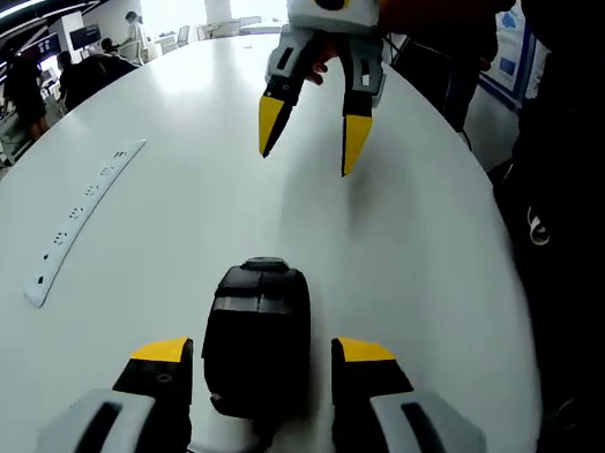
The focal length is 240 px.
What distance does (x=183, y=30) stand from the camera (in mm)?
3155

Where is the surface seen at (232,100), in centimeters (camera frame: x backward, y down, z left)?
(-41.3, -24.5, 12.9)

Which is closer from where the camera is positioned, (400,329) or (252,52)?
(400,329)

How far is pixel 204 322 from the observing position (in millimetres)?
160

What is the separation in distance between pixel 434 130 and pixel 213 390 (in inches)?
19.51

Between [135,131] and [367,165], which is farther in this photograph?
[135,131]

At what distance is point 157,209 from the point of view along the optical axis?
0.226 m

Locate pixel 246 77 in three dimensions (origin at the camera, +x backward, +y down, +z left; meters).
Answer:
(-0.520, -0.377, 0.130)

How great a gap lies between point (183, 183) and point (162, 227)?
65 mm

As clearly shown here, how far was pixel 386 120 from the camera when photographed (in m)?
0.389

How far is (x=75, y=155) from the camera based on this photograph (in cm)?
30.4

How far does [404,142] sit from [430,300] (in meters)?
0.257

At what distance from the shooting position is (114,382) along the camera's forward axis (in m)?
0.114

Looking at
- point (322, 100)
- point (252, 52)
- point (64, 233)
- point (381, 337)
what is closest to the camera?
point (381, 337)

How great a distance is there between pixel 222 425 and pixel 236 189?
0.220 m

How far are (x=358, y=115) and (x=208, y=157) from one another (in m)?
0.200

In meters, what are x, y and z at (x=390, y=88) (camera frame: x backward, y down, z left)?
(-0.537, -0.360, -0.243)

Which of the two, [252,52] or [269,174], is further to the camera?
[252,52]

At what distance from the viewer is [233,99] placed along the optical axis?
0.416 m

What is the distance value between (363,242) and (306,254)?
54mm

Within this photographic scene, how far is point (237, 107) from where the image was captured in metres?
0.388

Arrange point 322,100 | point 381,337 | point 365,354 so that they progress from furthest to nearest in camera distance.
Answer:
1. point 322,100
2. point 381,337
3. point 365,354

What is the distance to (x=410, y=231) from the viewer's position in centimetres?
23.0
